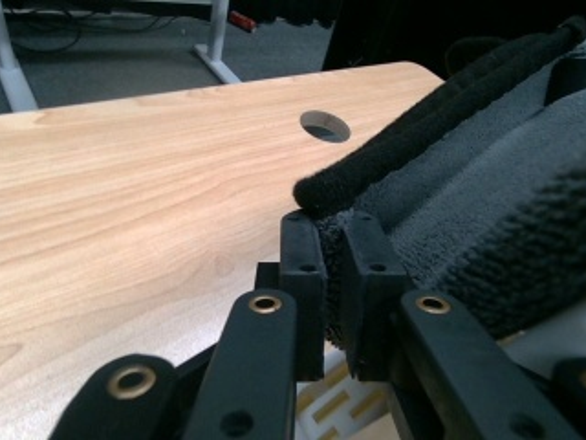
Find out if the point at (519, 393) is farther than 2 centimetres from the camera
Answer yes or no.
yes
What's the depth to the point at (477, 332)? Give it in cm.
6.2
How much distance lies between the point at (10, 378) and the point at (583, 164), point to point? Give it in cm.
21.2
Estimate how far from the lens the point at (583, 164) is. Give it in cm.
7.3
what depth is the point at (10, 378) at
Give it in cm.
16.6
